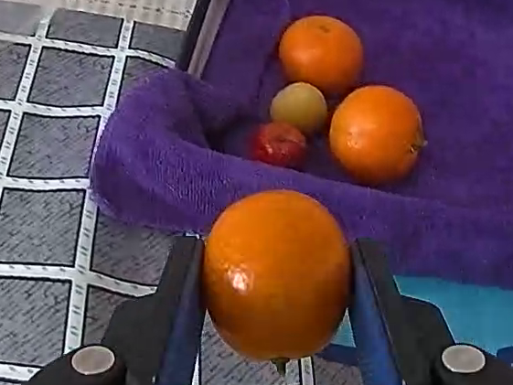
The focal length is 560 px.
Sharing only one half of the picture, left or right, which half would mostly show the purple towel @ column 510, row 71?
right
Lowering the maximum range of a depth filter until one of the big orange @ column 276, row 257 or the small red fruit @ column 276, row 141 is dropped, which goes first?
the small red fruit
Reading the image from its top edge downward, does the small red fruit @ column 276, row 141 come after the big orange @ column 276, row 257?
no
